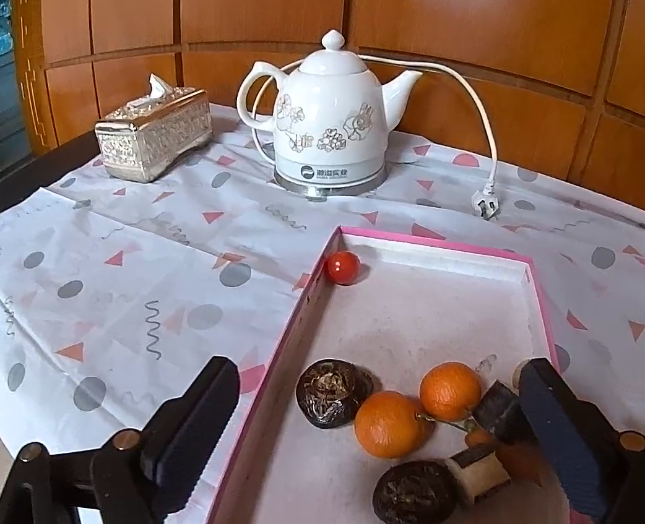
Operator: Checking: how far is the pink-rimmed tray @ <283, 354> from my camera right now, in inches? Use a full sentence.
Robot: The range from the camera to the pink-rimmed tray @ <283, 354> is 9.9 in.
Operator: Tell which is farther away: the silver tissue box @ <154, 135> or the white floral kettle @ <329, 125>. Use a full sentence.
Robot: When the silver tissue box @ <154, 135> and the white floral kettle @ <329, 125> are compared by camera distance, the farther is the silver tissue box.
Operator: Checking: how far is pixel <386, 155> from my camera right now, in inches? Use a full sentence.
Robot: The depth of pixel <386, 155> is 21.4 in.
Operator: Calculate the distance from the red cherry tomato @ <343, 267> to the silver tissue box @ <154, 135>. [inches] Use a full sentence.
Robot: The vector from the red cherry tomato @ <343, 267> to the silver tissue box @ <154, 135> has a length of 14.6 in.
